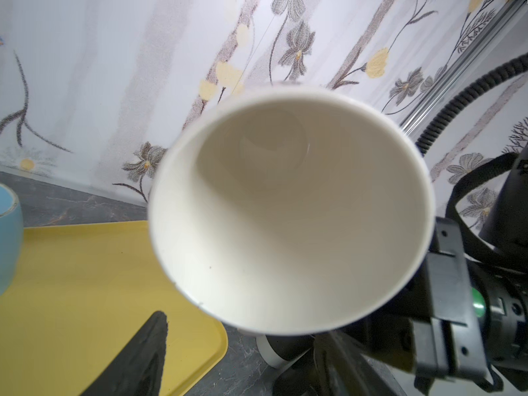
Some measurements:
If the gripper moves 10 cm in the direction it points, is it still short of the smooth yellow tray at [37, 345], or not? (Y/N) N.
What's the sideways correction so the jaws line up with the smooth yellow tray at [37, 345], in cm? Left by 20.7 cm.
